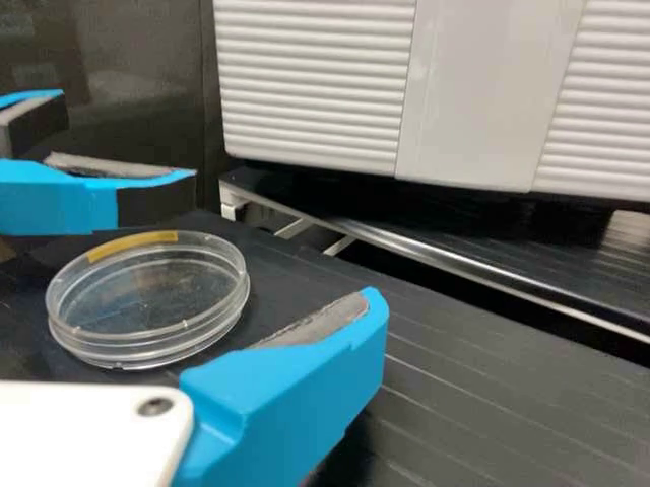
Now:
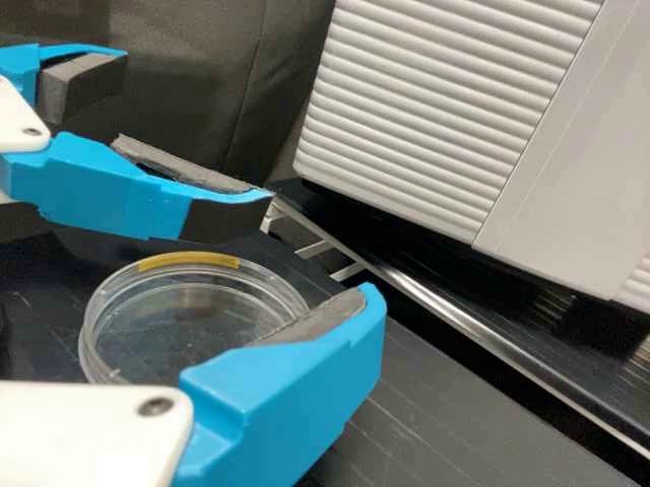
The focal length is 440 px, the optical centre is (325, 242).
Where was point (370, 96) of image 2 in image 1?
[265, 67]
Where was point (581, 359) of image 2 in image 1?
[521, 253]
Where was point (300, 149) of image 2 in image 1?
[226, 133]
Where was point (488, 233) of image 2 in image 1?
[403, 161]
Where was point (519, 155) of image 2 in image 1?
[405, 82]
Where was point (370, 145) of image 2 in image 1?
[280, 110]
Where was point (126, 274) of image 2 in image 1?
[78, 265]
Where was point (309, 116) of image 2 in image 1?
[222, 99]
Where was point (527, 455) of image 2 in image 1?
[457, 334]
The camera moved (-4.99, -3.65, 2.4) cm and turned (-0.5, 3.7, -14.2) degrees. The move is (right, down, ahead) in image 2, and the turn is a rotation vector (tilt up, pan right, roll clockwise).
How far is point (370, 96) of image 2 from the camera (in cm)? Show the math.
Match in image 1: (265, 67)
Lens distortion: small
Corrected for the turn = (265, 67) rotated by (0.5, -3.7, 14.2) degrees = (282, 48)
Disparity in x = 282 − 370 = -88 px
Pixels from centre = 282 − 325 = -43 px
Depth = (focal length × move right − pixels from centre × move ahead) / disparity = (440 × (-4.99) − (-43) × 2.4) / (-88) = (-2195.6 − (-103.2)) / (-88) = -2092.4 / (-88) = 23.8 cm
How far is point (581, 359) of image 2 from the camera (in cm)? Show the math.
Match in image 1: (521, 253)
Lens distortion: small
Corrected for the turn = (521, 253) rotated by (0.5, -3.7, 14.2) degrees = (480, 292)
Disparity in x = 480 − 581 = -101 px
Pixels from centre = 480 − 325 = 155 px
Depth = (focal length × move right − pixels from centre × move ahead) / disparity = (440 × (-4.99) − 155 × 2.4) / (-101) = (-2195.6 − 372) / (-101) = -2567.6 / (-101) = 25.4 cm
